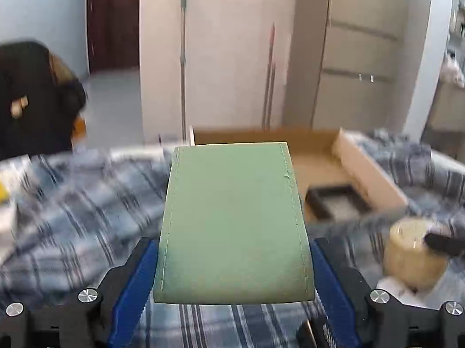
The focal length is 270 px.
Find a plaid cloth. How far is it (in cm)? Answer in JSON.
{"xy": [78, 208], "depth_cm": 26.1}
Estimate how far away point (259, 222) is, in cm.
13.0
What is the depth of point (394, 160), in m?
0.394
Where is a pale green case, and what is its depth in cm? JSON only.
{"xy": [231, 226], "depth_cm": 12.9}
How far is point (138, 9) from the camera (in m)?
3.358
